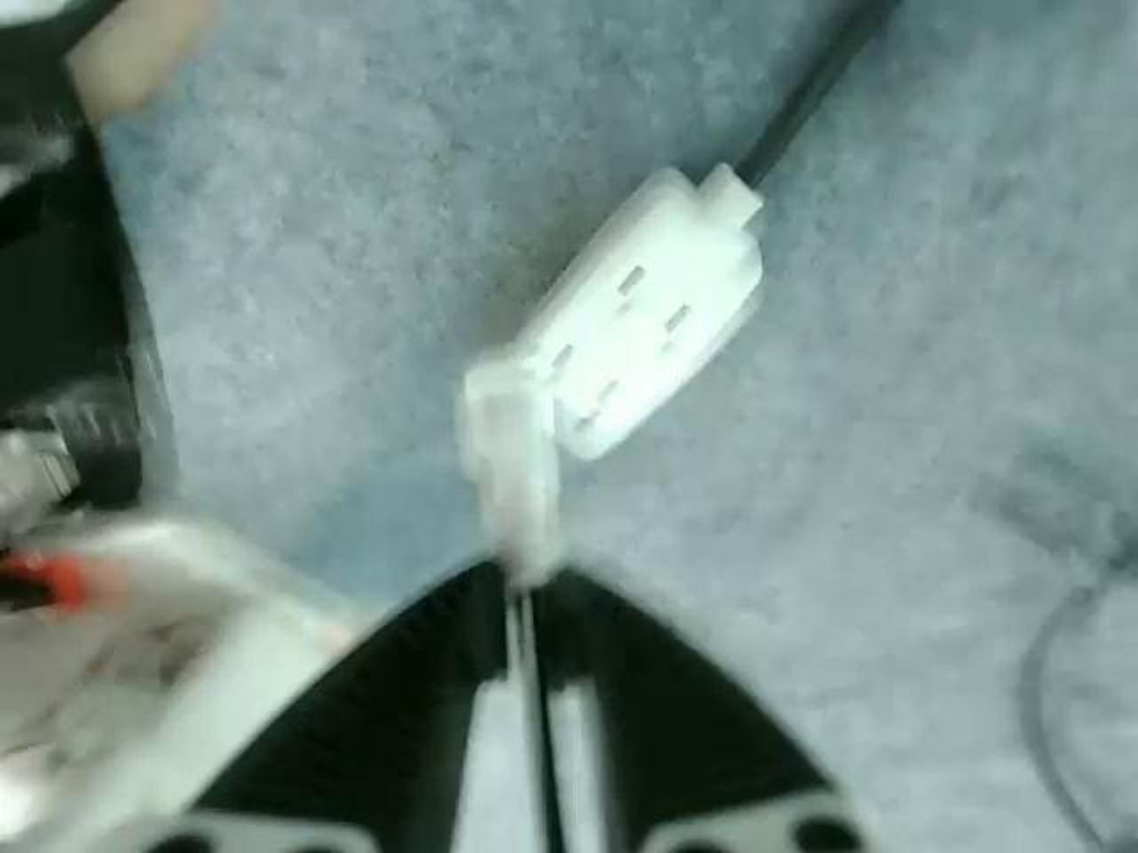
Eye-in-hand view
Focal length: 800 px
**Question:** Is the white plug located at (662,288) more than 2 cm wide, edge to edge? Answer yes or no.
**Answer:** yes

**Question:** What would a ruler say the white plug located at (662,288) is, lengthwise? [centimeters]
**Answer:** 6.1 cm

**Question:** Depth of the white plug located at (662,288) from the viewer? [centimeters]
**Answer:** 16.5 cm

